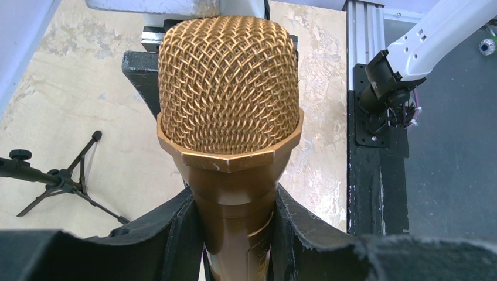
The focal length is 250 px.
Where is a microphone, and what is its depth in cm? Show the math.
Location: (230, 118)
Edge pixels: (163, 148), (292, 148)
Apparent span = 292 − 163 = 129 px
True span ≈ 3.9 cm
Distance from the camera = focal length × true span / apparent span = 250 × 3.9 / 129 = 7.6 cm
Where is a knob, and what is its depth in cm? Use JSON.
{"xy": [21, 154], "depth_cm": 32.6}
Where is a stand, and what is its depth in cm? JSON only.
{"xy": [16, 169], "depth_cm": 31.3}
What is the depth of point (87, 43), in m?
0.57
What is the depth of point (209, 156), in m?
0.07
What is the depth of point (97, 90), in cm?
53.0
